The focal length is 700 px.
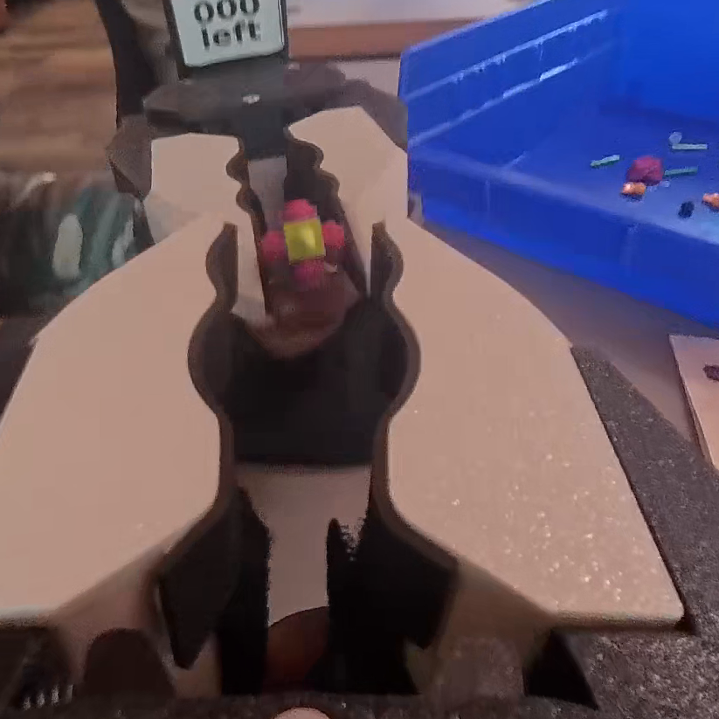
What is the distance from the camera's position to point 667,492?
8.0 centimetres

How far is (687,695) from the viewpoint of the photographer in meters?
0.064

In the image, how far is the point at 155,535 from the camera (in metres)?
0.071

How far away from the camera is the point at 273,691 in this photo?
0.214m

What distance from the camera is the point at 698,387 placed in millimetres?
308

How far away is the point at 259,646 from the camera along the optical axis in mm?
222

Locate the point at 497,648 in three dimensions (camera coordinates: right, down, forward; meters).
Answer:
(0.011, 0.024, 0.065)

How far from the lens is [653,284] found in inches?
13.29

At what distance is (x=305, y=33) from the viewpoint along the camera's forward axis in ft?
2.216

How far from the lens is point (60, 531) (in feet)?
0.232
